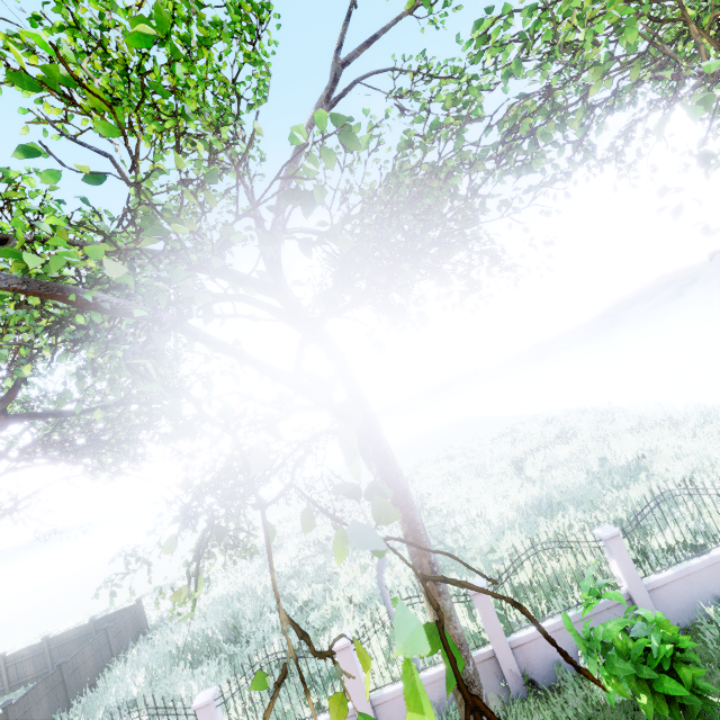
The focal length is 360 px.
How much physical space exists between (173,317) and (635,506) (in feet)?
51.7

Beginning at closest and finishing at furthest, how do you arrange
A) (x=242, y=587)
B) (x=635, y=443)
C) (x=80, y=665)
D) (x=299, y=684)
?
(x=299, y=684) < (x=80, y=665) < (x=635, y=443) < (x=242, y=587)

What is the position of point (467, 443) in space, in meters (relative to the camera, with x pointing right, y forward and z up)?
(11.99, 40.19, -9.36)

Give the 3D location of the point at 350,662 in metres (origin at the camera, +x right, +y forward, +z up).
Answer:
(-0.21, 7.97, -6.69)

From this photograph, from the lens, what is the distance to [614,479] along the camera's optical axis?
15.6 metres

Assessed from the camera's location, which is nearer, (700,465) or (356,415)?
(356,415)

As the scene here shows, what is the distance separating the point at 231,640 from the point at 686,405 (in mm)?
28015

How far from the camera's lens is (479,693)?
670cm

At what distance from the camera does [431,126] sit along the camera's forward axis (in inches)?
160

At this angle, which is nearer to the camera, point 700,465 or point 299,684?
point 299,684

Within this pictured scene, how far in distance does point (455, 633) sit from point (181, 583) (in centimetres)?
2940

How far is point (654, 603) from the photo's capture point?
808 centimetres

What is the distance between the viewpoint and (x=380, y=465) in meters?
7.70

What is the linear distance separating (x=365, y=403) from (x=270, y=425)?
22.6ft

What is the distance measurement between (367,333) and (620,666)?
7.12m

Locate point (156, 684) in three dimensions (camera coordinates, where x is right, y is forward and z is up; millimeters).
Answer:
(-7848, 13914, -12544)

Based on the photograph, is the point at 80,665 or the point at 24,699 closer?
the point at 24,699

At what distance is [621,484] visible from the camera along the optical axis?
15.2m

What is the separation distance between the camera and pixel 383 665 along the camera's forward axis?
413 inches

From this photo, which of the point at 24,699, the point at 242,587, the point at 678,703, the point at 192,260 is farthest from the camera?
the point at 242,587

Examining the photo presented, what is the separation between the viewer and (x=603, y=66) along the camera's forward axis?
11.9 ft

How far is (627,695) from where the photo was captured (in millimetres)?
5684

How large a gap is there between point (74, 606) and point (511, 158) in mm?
54677
